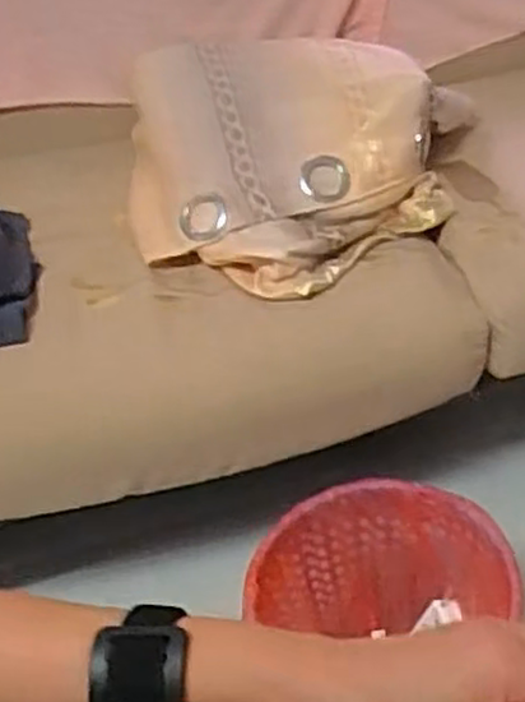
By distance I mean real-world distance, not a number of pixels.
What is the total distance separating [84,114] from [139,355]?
49.5 cm

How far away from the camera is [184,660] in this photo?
0.342 metres

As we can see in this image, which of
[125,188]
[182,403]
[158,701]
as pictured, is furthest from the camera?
[125,188]

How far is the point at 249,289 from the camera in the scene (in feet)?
3.669

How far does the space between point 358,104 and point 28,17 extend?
68.3 cm

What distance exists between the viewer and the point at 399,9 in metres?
1.413

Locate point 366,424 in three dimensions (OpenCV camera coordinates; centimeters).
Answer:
(12.7, 8.9, 106.3)

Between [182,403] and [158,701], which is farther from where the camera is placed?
[182,403]

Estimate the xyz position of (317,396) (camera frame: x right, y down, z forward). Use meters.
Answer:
(0.064, 0.051, 0.996)

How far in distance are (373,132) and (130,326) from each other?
39.8cm

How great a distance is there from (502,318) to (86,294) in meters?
0.522

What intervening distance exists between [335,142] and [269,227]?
5.66 inches

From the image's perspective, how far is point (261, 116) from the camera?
1.177 m

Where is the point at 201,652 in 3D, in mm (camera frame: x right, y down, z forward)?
(-23, 117, 344)

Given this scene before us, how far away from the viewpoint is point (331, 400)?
1003 mm

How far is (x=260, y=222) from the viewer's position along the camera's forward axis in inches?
44.21

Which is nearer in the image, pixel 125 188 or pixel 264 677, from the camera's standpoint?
pixel 264 677

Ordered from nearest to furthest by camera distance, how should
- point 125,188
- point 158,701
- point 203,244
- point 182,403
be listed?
point 158,701 < point 182,403 < point 203,244 < point 125,188

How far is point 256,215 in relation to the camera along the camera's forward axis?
3.701ft

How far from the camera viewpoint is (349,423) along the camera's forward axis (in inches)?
41.22

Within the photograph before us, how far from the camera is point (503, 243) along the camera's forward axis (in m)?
1.106

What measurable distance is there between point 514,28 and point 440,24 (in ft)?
0.445

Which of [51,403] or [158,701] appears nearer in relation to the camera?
[158,701]
